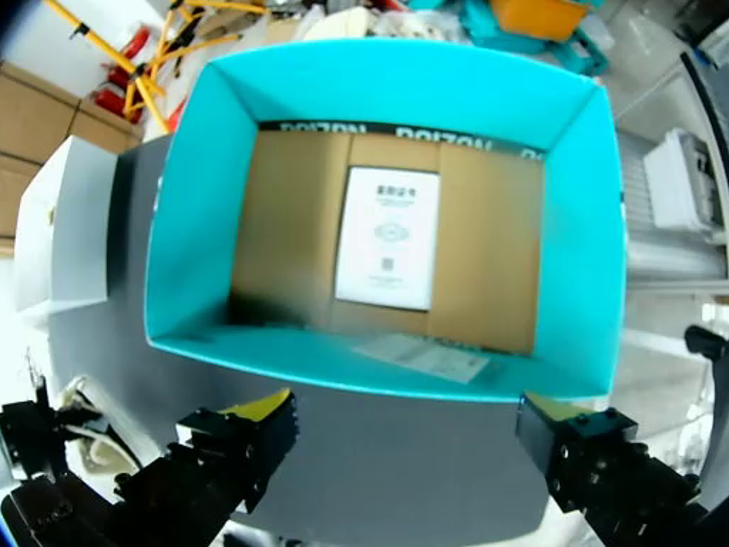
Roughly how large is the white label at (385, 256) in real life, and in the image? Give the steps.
Physical size ≈ 16.1 cm
Edges: (381, 305), (394, 170)
Apparent size = √((394 − 381)² + (305 − 170)²) = 136 px
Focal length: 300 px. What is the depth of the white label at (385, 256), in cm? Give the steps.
Distance from the camera = focal length × physical size / apparent size = 300 × 16.1 / 136 = 35.5 cm
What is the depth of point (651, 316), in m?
0.421
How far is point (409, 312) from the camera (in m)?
0.344
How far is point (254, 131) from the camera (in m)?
0.323
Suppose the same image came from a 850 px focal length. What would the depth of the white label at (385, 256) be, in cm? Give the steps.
Distance from the camera = focal length × physical size / apparent size = 850 × 16.1 / 136 = 100.6 cm
